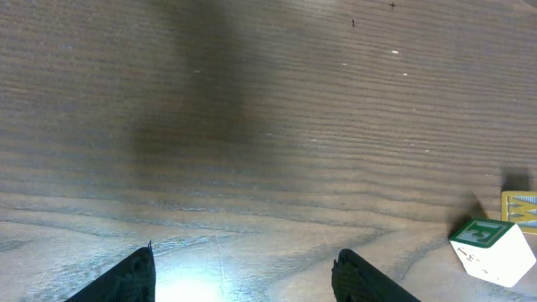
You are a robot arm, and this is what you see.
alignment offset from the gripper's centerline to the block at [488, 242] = 16 centimetres right and 6 centimetres down
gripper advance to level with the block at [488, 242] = 8 centimetres
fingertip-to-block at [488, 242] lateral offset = 16 centimetres right
